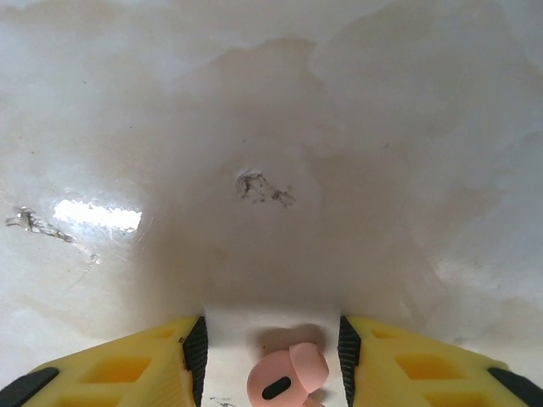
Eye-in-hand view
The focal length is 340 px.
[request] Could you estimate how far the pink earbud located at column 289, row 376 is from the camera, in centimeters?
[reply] 8.7 cm.
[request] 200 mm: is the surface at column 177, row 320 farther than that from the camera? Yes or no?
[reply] No.
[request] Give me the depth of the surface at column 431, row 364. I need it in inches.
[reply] 2.7 in.
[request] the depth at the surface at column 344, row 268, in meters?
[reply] 0.083 m.
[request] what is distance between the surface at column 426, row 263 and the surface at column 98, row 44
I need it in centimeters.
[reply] 8.7 cm.
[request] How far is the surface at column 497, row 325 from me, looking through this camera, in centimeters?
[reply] 9.1 cm.
